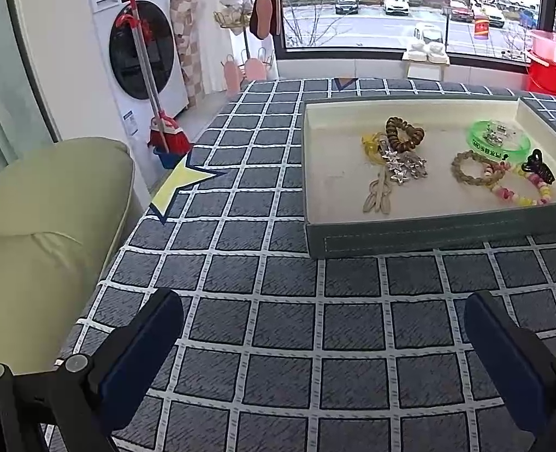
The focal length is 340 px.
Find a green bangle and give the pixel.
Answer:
(498,144)

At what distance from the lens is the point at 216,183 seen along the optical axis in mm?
328

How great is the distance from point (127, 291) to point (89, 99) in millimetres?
876

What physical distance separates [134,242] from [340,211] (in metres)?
0.181

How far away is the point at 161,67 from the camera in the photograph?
5.024 ft

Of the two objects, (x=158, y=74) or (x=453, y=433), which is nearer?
(x=453, y=433)

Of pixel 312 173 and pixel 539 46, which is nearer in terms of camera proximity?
pixel 312 173

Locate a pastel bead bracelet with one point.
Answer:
(528, 195)

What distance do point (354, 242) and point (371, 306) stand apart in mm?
46

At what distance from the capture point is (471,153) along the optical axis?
0.952ft

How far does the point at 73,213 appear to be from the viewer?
1.540ft

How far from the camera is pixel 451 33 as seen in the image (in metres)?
1.605

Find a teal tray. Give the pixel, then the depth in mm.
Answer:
[427,239], 221 mm

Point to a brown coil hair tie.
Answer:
(405, 135)

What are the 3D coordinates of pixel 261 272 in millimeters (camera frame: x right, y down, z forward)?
(-12, 33, 241)

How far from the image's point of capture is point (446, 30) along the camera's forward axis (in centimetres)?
160.6

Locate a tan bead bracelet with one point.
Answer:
(476, 170)

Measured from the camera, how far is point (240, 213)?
291mm

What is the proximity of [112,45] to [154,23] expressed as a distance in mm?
349

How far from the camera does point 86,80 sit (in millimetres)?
824

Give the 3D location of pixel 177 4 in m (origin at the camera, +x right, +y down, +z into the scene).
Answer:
(-0.583, -1.153, 1.465)

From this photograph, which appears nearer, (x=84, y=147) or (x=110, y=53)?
(x=84, y=147)
